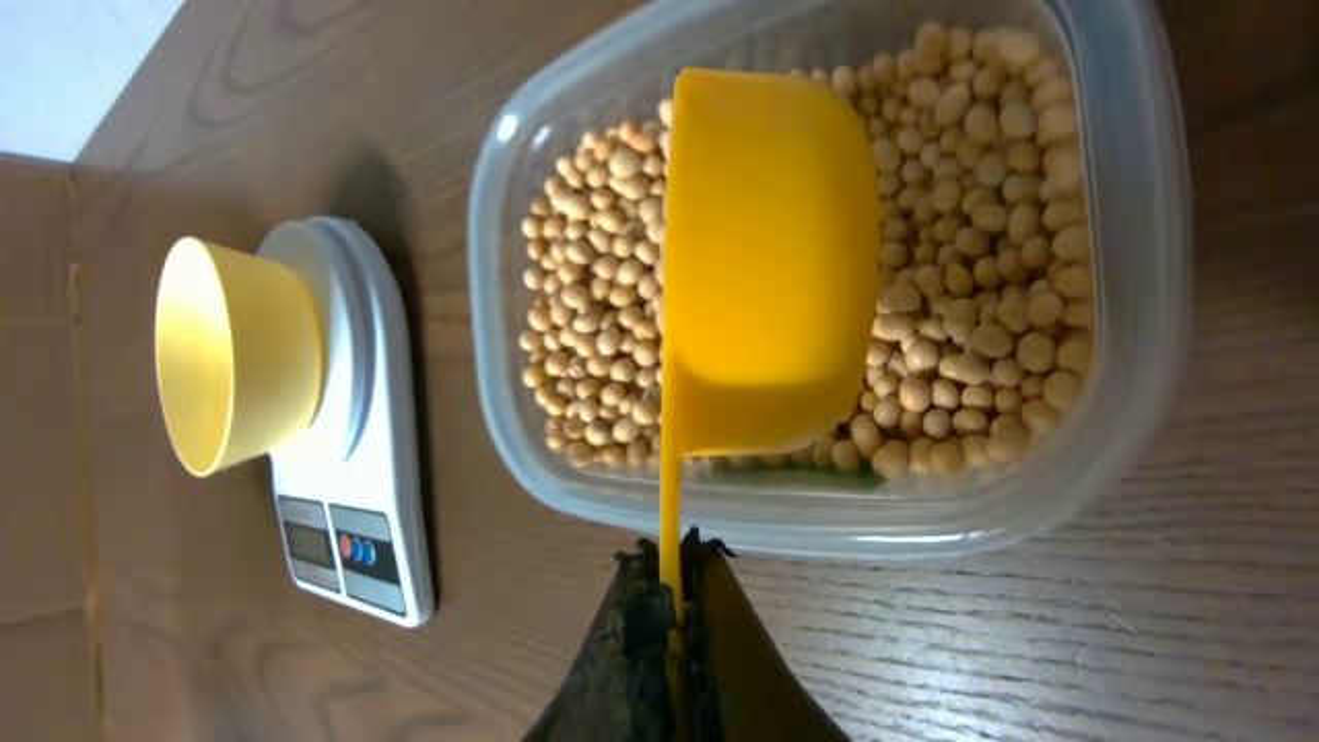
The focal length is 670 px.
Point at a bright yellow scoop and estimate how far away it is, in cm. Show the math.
Location: (771, 203)
Edges: (663, 336), (865, 343)
Span in pixels = sqrt((865 - 663)**2 + (343 - 336)**2) = 202 px
Real span ~ 3.0 cm
Distance from the camera = focal length * real span / span in pixels = 670 * 3.0 / 202 = 10.0 cm
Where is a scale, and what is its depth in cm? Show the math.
Location: (345, 477)
Edges: (320, 216), (359, 608)
Span in pixels = sqrt((359 - 320)**2 + (608 - 216)**2) = 394 px
Real span ~ 21.7 cm
Distance from the camera = focal length * real span / span in pixels = 670 * 21.7 / 394 = 36.9 cm
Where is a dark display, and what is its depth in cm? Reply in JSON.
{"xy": [310, 538], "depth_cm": 40.2}
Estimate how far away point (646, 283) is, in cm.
17.9
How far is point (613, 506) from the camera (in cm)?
16.3
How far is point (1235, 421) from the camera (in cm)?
14.4
